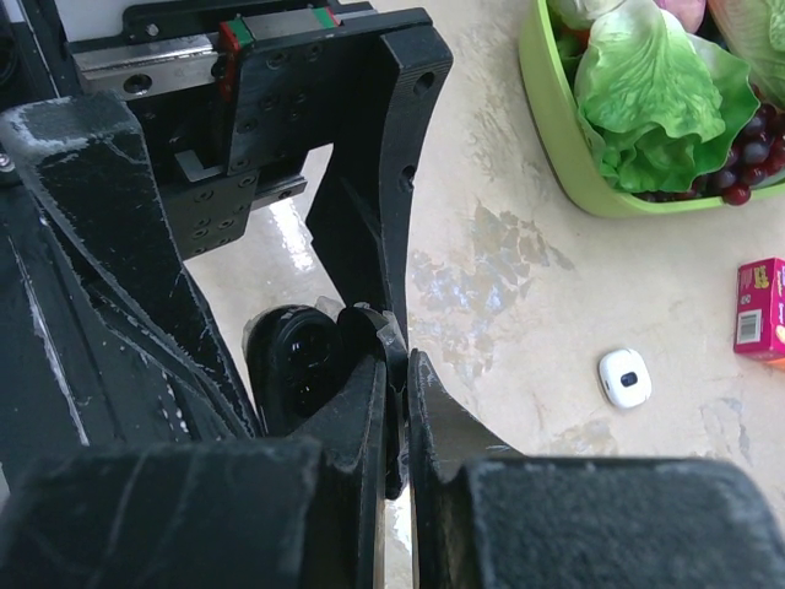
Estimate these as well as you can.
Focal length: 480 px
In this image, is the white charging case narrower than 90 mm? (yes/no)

yes

